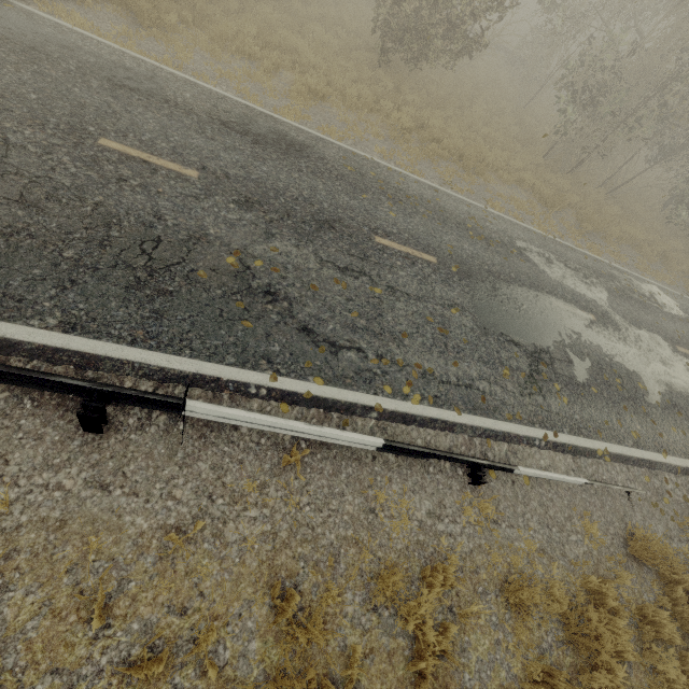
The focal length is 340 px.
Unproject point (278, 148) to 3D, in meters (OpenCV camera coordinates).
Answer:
(-1.46, -4.34, 7.62)

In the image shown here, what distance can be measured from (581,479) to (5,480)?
786cm

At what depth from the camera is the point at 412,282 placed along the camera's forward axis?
684cm

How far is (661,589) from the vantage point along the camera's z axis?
5539mm

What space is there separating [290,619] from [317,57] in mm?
14945

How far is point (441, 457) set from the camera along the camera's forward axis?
501 cm

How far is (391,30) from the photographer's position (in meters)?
13.6

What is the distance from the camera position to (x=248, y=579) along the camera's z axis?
3.53 metres

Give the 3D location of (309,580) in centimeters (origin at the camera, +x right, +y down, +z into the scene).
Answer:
(-38, 256, 373)

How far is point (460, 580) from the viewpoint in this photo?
4.36 meters

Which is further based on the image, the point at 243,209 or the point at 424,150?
the point at 424,150

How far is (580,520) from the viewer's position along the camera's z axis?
18.5ft

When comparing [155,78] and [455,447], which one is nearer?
[455,447]

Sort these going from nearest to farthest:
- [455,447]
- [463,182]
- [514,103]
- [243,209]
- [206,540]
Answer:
1. [206,540]
2. [455,447]
3. [243,209]
4. [463,182]
5. [514,103]

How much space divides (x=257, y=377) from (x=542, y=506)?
4.89 m

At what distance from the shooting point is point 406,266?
7.04 metres

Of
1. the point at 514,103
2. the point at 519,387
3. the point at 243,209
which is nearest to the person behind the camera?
the point at 243,209

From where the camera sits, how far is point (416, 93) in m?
14.1

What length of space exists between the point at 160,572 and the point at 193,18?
13.6 m

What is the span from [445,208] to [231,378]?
759 centimetres

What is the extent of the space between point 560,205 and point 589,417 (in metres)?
10.1

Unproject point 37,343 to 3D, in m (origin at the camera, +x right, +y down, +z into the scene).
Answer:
(-3.38, -0.01, 3.79)

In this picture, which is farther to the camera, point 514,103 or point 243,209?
point 514,103
